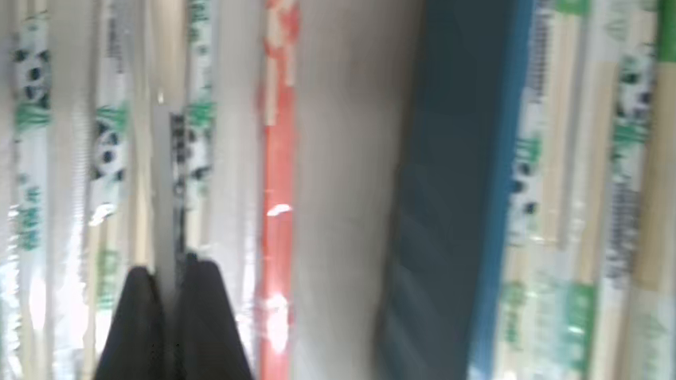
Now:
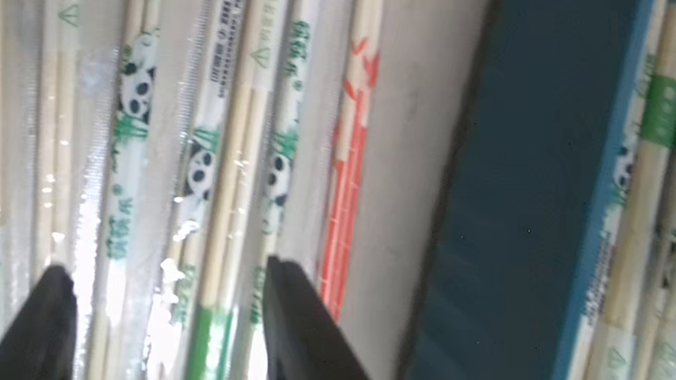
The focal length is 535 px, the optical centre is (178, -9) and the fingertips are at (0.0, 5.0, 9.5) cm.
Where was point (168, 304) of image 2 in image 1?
[93, 292]
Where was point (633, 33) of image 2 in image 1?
out of view
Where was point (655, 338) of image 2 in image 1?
out of view
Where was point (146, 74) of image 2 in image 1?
[37, 59]
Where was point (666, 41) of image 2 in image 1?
out of view
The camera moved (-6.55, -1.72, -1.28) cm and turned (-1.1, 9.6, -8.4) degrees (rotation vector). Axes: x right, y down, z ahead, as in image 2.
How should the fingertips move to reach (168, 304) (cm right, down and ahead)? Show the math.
Same point in image 1: (93, 292)
Lens distortion: small
With the camera's turn undone = (93, 292) rotated by (1.1, -9.6, 8.4) degrees = (-46, 270)
Disparity in x = -46 - 168 = -214 px
Pixels from centre = -46 - 178 = -224 px
Depth = (focal length × move right - pixels from centre × move ahead) / disparity = (535 × (-6.55) - (-224) × (-1.28)) / (-214) = (-3504.25 - 286.72) / (-214) = -3790.97 / (-214) = 17.7 cm
Right of the camera ≈ -0.3 cm
Down from the camera ≈ 9.7 cm
From the fingertips = (right, down, depth) - fingertips = (-0.3, 9.7, 17.7) - (0.0, 5.0, 9.5) = (-0.3, 4.7, 8.2) cm
If I closed now, would that point be between the fingertips? no
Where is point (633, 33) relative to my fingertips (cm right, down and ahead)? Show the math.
Same point in image 1: out of view, so can't triangulate
Estimated depth ≈ 14.9 cm
Right of the camera = (x - centre x) × depth / focal length = (633 - 178) × 14.9 / 535 = 12.7 cm
Down from the camera = (y - centre y) × depth / focal length = (33 - (-9)) × 14.9 / 535 = 1.2 cm
From the fingertips = (right, down, depth) - fingertips = (12.7, 1.2, 14.9) - (0.0, 5.0, 9.5) = (12.7, -3.8, 5.4) cm
If I closed now, would that point be between the fingertips? no
